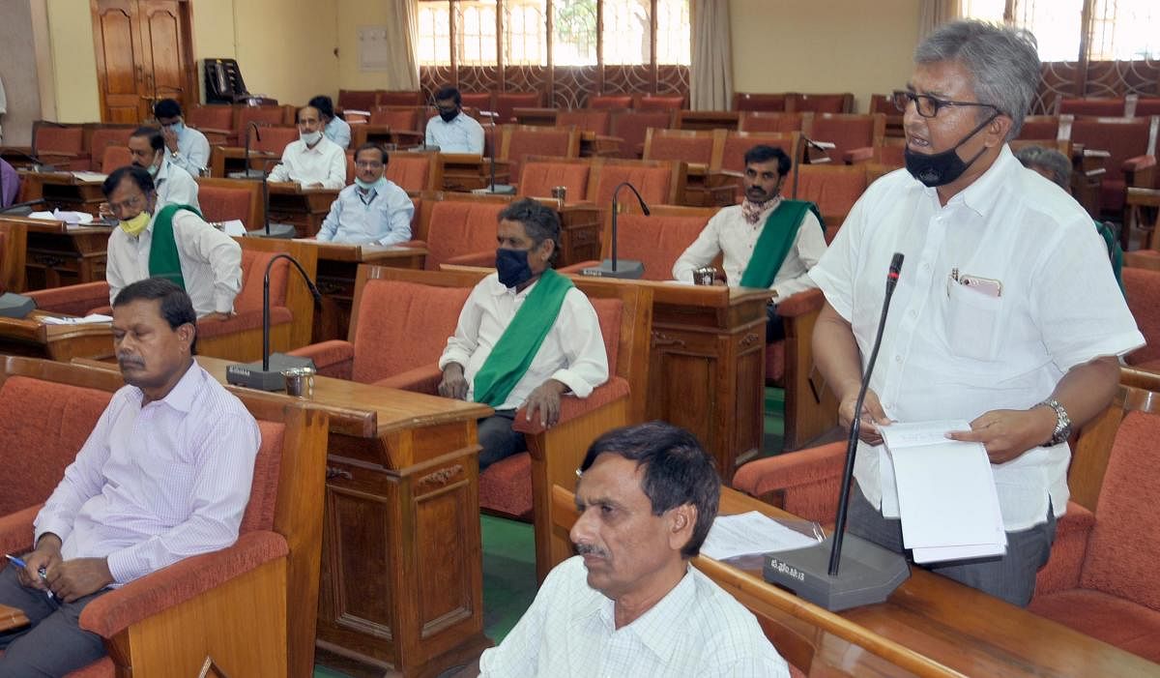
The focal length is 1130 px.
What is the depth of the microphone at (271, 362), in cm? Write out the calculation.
Edge pixels: (289, 254), (239, 387)
True span parallel to the image plane ≈ 34.3 cm
Span in the image = √((289 − 239)² + (387 − 254)²) = 142 px
Distance from the camera = focal length × true span ÷ span in the image = 1130 × 34.3 ÷ 142 = 273.0 cm
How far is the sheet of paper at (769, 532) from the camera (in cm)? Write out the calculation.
Edge pixels: (701, 554), (818, 535)
True span parallel to the image plane ≈ 19.0 cm
Span in the image = √((818 − 701)² + (554 − 535)²) = 119 px
Distance from the camera = focal length × true span ÷ span in the image = 1130 × 19.0 ÷ 119 = 180.4 cm
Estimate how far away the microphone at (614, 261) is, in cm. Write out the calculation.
Edge pixels: (630, 182), (591, 276)
True span parallel to the image plane ≈ 38.3 cm
Span in the image = √((630 − 591)² + (276 − 182)²) = 102 px
Distance from the camera = focal length × true span ÷ span in the image = 1130 × 38.3 ÷ 102 = 424.3 cm
